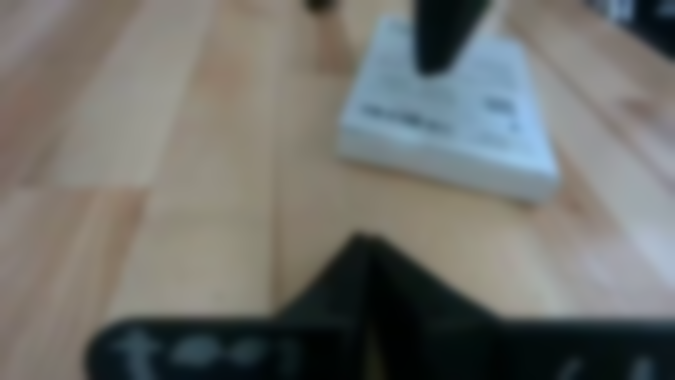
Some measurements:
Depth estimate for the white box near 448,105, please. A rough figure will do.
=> 14 centimetres
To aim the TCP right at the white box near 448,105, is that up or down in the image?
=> Up
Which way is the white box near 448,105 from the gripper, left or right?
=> Right
